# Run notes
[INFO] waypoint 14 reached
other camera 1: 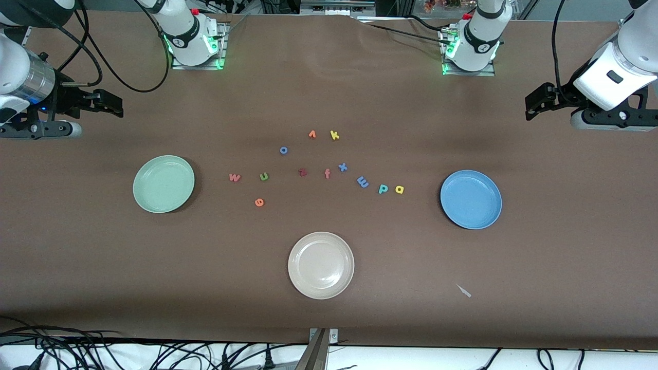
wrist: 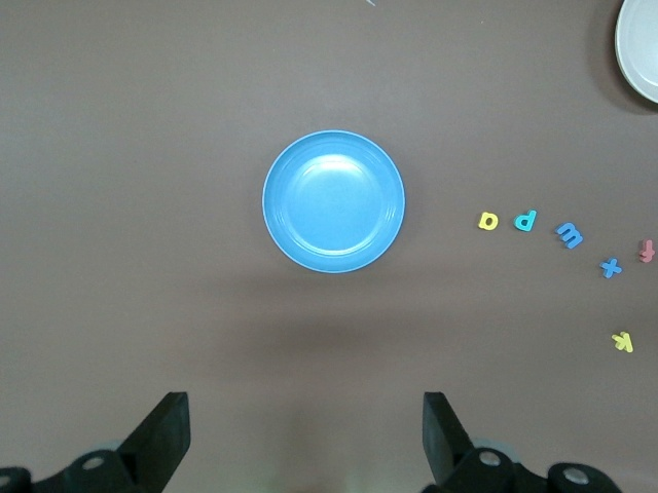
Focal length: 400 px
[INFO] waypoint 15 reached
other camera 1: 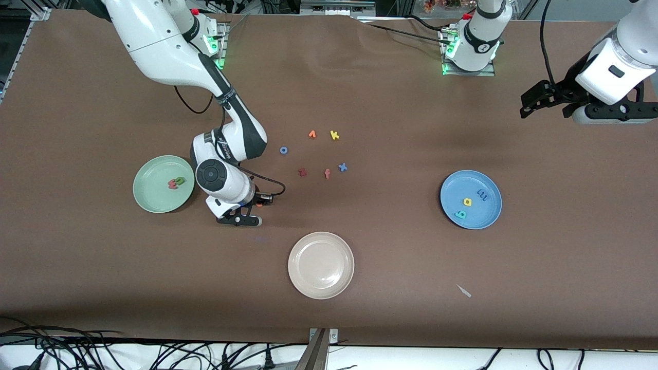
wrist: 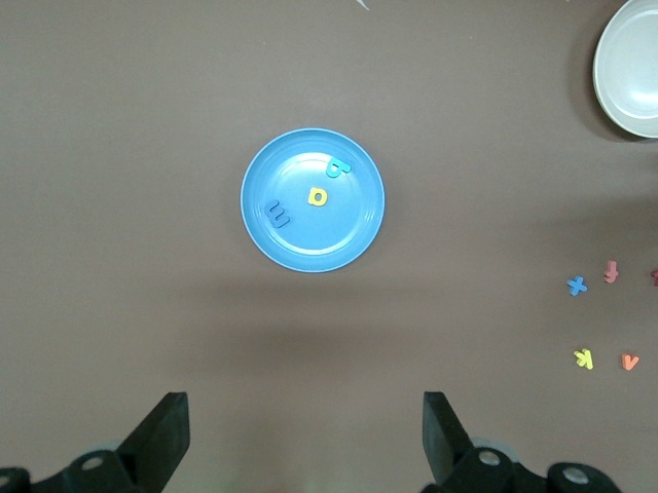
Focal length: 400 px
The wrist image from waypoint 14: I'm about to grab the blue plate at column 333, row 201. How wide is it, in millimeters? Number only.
197
